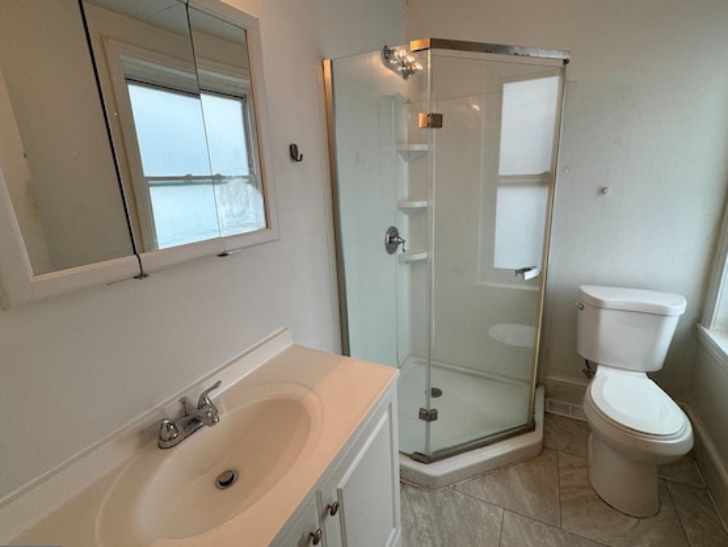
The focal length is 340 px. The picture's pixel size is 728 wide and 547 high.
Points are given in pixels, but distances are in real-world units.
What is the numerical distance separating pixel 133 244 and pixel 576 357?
2249mm

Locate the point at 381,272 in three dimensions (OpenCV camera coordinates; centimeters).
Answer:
(10, -1, 193)

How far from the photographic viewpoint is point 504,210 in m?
1.89

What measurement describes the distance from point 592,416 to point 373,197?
144cm

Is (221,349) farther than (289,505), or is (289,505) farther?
(221,349)

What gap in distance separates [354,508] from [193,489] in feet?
1.36

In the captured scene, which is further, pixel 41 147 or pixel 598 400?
pixel 598 400

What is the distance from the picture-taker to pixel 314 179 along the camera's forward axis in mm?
1345

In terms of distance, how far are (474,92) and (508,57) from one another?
21 centimetres

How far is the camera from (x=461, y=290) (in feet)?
6.70

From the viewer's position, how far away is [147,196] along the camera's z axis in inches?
32.2

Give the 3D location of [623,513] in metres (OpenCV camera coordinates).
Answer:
(1.13, 1.04, 1.44)

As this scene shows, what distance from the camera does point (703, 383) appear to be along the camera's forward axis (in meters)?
1.65

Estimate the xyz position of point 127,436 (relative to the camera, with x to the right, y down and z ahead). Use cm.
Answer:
(-56, 39, 84)

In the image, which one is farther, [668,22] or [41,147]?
[668,22]

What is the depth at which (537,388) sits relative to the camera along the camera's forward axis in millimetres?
2110

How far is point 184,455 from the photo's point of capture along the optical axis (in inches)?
33.9

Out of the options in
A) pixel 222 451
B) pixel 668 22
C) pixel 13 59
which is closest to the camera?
pixel 13 59

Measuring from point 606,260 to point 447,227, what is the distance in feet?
2.90

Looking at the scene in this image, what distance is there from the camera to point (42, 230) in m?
0.65

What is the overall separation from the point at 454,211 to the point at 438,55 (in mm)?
802

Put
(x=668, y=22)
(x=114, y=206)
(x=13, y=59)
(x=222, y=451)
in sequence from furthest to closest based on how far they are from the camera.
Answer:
(x=668, y=22) → (x=222, y=451) → (x=114, y=206) → (x=13, y=59)

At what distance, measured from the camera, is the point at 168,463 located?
0.82 meters
